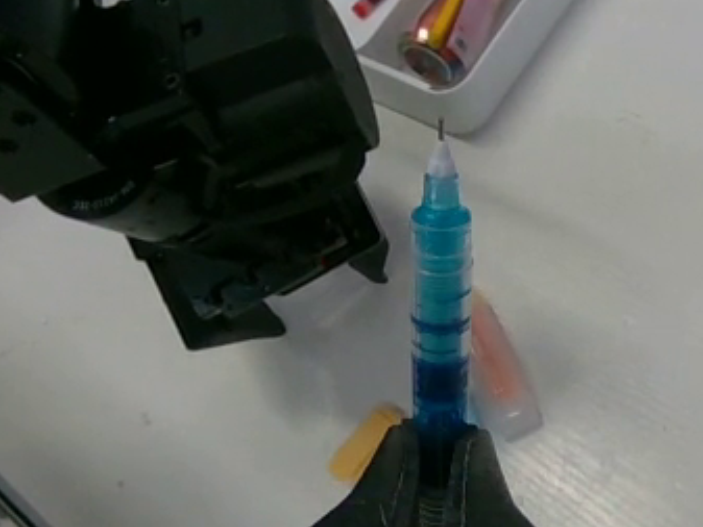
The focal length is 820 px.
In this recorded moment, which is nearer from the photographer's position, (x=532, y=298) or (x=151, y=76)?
(x=151, y=76)

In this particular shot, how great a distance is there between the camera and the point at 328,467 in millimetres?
442

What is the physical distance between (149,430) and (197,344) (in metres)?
0.10

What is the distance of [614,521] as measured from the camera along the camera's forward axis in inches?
14.50

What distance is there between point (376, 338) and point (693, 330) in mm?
174

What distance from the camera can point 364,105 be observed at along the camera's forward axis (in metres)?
0.30

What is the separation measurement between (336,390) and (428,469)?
0.35 metres

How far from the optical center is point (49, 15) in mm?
248

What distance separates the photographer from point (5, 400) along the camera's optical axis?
55.9 cm

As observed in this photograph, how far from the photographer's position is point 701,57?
18.11 inches

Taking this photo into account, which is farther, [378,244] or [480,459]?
[378,244]

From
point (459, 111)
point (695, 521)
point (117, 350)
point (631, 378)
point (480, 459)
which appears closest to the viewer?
point (480, 459)

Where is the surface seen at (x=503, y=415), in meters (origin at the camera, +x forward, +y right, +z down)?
(0.409, 0.077, 0.078)

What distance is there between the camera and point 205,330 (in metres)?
0.43

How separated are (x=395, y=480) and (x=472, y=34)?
1.381 feet

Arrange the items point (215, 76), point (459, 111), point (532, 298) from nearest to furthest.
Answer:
point (215, 76), point (532, 298), point (459, 111)

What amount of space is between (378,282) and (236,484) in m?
0.14

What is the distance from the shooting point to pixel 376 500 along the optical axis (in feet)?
0.34

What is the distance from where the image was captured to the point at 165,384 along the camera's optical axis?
51.2 centimetres

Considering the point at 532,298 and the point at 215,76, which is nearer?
the point at 215,76

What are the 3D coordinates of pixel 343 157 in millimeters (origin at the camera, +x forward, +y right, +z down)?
(307, -2, -38)

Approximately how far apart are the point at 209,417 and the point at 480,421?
166 millimetres

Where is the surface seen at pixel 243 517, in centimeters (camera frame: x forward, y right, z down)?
(45.1, -5.9, 14.0)
